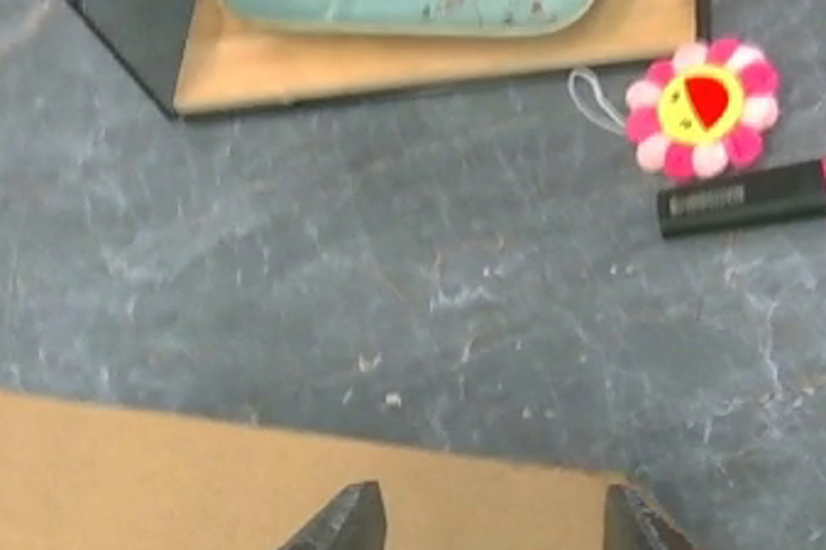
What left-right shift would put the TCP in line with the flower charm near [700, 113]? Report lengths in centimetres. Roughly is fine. Right: 9 centimetres.
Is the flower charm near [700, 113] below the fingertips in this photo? No.
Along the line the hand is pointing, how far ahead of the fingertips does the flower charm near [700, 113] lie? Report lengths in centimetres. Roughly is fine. ~29 centimetres.
